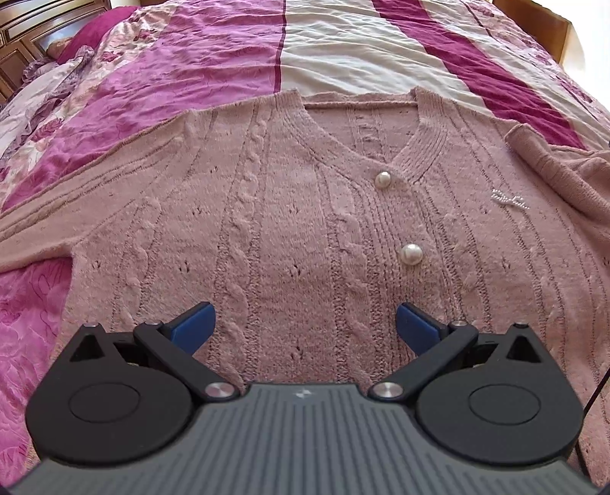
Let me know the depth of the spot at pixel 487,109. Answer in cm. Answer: Roughly 30.0 centimeters.
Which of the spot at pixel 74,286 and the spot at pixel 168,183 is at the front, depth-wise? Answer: The spot at pixel 74,286.
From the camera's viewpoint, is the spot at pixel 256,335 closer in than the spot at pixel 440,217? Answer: Yes.
